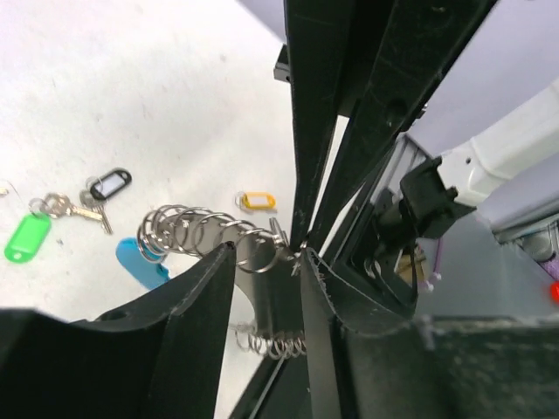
what depth is the silver key @ (88, 201) at
Report lengths in centimeters. No need to be exact. Tell me briefly.
The depth is 34 centimeters.
Along the line the hand is pointing, how far ahead of the fingertips does the green tag lie, in centimeters? No need to be exact. Tell me briefly.
I'd say 8 centimeters.
Is the coil @ (171, 229) beyond where the jaws end up after a 3.3 centimeters advance along their pointing direction? True or false?
False
Does the extended centerline of the gripper come within 2.7 centimeters of the coil @ (171, 229)? True or false?
False
left/right distance from the fingertips to the green tag
Report lengths in centimeters. No need to be exact. Tell me briefly.
22 centimeters left to line up with the green tag.
Give the lateral move that would center the gripper on the silver key @ (88, 201). Report lengths in centimeters. No need to be exact. Tell me briefly.
Around 19 centimeters left.
